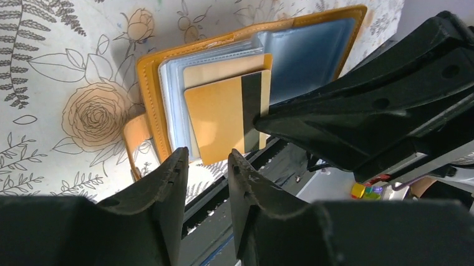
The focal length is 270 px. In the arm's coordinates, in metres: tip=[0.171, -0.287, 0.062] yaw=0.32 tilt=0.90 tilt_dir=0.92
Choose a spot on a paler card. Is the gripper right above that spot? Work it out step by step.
Paler card: at (219, 70)
Where the gripper would land: (167, 132)
Offset right in the picture ≈ 0.022 m
Offset up in the picture ≈ 0.041 m
Picture right, in the arm's axes = (cos(yaw), sin(yaw)) = (cos(0.32), sin(0.32)) = (0.949, 0.315)
Picture up, in the arm's axes = (-sin(yaw), cos(yaw)) = (-0.315, 0.949)
Move = offset right * picture right + offset up * picture up = 0.022 * (0.949, 0.315) + 0.041 * (-0.315, 0.949) = (0.008, 0.046) m
Target = tip + move = (0.171, -0.287) + (0.008, 0.046) = (0.179, -0.241) m
Length of the move = sqrt(0.008^2 + 0.046^2) = 0.047 m
Lined up (within 0.02 m)? 0.047 >= 0.02, so no
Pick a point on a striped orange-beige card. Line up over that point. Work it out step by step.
Striped orange-beige card: at (219, 116)
Where the gripper would land: (167, 132)
Offset right in the picture ≈ 0.031 m
Offset up in the picture ≈ 0.007 m
Picture right, in the arm's axes = (cos(yaw), sin(yaw)) = (cos(0.32), sin(0.32)) = (0.949, 0.315)
Picture up, in the arm's axes = (-sin(yaw), cos(yaw)) = (-0.315, 0.949)
Move = offset right * picture right + offset up * picture up = 0.031 * (0.949, 0.315) + 0.007 * (-0.315, 0.949) = (0.027, 0.016) m
Target = tip + move = (0.171, -0.287) + (0.027, 0.016) = (0.198, -0.271) m
Length of the move = sqrt(0.027^2 + 0.016^2) = 0.031 m
Lined up before moving (within 0.02 m)? 0.031 >= 0.02, so no
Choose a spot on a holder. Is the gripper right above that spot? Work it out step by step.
Holder: at (149, 91)
Where the gripper would land: (167, 132)
Offset right in the picture ≈ -0.010 m
Offset up in the picture ≈ 0.030 m
Picture right, in the arm's axes = (cos(yaw), sin(yaw)) = (cos(0.32), sin(0.32)) = (0.949, 0.315)
Picture up, in the arm's axes = (-sin(yaw), cos(yaw)) = (-0.315, 0.949)
Move = offset right * picture right + offset up * picture up = -0.010 * (0.949, 0.315) + 0.030 * (-0.315, 0.949) = (-0.019, 0.025) m
Target = tip + move = (0.171, -0.287) + (-0.019, 0.025) = (0.152, -0.262) m
Length of the move = sqrt((-0.019)^2 + 0.025^2) = 0.031 m
Lined up (within 0.02 m)? 0.031 >= 0.02, so no
